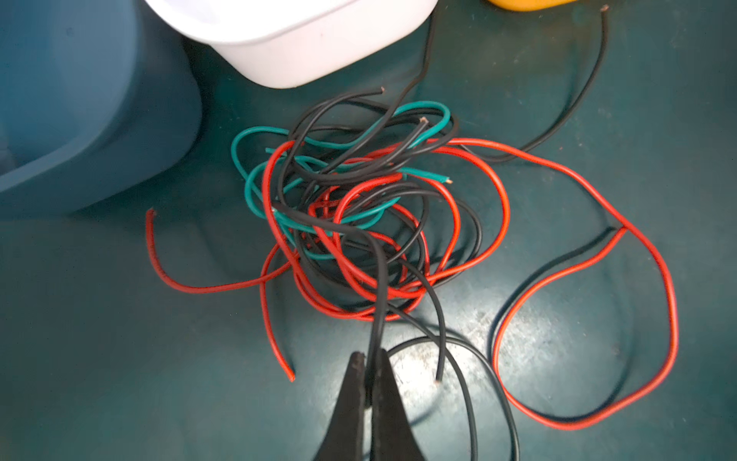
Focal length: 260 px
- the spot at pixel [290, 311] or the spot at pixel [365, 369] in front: spot at pixel [365, 369]
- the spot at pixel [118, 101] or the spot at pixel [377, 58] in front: spot at pixel [118, 101]
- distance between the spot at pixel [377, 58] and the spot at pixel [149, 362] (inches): 9.3
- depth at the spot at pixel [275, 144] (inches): 6.7
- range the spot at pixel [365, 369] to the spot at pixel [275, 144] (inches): 5.5
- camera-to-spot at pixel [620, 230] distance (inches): 6.2
